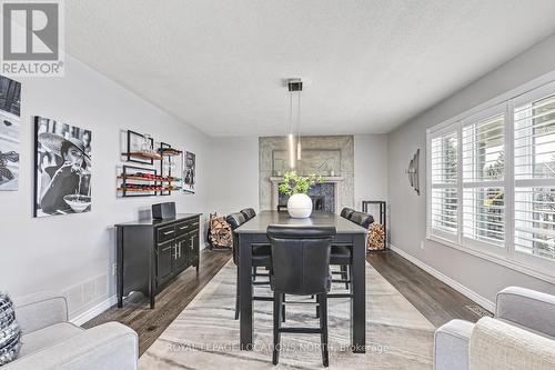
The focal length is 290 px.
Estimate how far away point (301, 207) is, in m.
3.281
